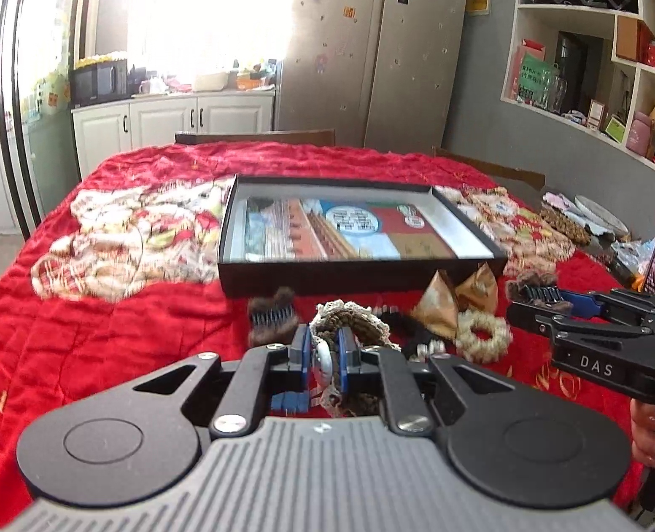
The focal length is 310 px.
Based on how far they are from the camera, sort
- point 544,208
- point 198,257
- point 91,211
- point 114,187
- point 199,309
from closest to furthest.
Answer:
point 199,309
point 198,257
point 91,211
point 114,187
point 544,208

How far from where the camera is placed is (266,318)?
0.786ft

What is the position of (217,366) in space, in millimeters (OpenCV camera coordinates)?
(-33, 31, 88)

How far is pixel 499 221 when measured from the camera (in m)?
0.513

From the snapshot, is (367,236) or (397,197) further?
(397,197)

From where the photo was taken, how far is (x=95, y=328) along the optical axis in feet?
0.734

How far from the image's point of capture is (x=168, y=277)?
293 millimetres

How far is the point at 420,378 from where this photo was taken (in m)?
0.090

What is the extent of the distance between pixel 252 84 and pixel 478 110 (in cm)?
132.9

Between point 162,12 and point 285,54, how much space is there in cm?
129.3

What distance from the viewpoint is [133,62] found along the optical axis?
1.349 meters

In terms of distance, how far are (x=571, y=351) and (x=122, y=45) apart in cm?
259.3

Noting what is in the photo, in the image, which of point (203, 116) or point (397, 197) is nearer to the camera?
point (397, 197)

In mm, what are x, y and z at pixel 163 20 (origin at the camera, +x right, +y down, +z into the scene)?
(-1155, -1730, 1472)

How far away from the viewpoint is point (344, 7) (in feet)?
3.592

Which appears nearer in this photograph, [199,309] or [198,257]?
[199,309]

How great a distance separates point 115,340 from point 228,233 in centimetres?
16.8

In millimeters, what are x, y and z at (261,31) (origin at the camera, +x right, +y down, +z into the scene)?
(-453, -1611, 1689)

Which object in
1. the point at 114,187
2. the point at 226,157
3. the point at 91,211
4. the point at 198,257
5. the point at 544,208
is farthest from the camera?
the point at 544,208

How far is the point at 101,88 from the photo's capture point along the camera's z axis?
1.319 metres

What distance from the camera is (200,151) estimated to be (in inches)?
23.89

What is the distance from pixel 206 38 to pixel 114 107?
80.4cm

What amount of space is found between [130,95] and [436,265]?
2.025 metres
